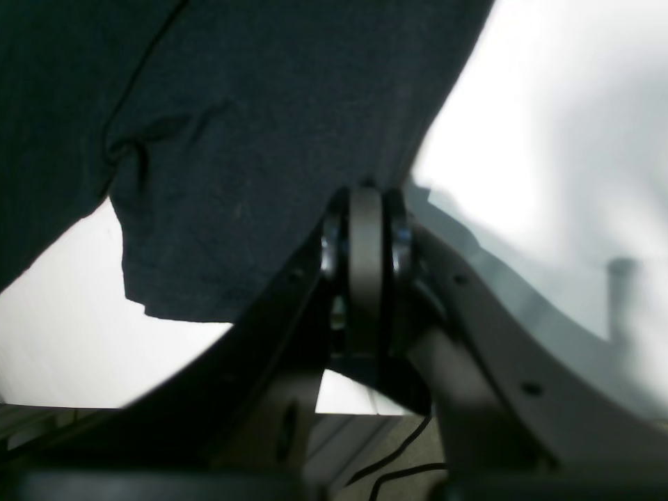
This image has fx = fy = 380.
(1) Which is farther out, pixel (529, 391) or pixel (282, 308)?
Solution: Pixel (282, 308)
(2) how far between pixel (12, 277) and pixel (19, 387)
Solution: ~130 millimeters
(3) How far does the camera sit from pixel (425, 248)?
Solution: ~92 millimeters
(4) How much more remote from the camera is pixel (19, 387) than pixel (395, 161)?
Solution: ~267 millimeters
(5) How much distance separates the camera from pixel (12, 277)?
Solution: ~348 millimeters
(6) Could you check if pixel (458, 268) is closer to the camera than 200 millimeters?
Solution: Yes
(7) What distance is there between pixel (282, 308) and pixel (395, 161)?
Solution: ~81 millimeters
